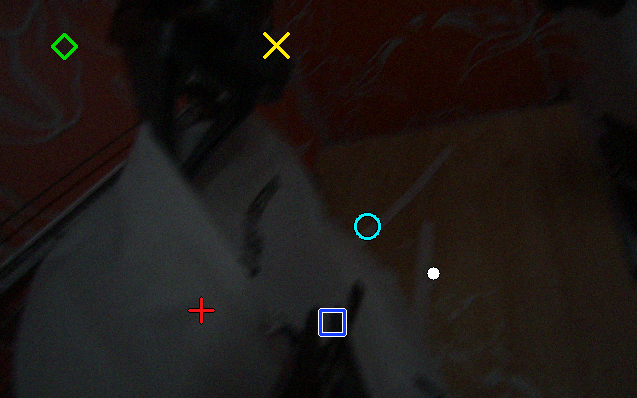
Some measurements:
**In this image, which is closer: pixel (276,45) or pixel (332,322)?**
pixel (332,322)

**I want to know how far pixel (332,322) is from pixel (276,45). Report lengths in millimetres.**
143 mm

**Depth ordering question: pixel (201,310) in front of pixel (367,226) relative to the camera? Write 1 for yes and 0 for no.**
1

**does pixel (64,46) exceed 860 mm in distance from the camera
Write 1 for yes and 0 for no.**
0

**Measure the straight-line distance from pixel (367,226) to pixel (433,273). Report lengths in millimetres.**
182 mm

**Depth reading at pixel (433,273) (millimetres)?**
413 mm

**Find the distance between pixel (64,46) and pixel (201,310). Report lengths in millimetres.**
584 mm

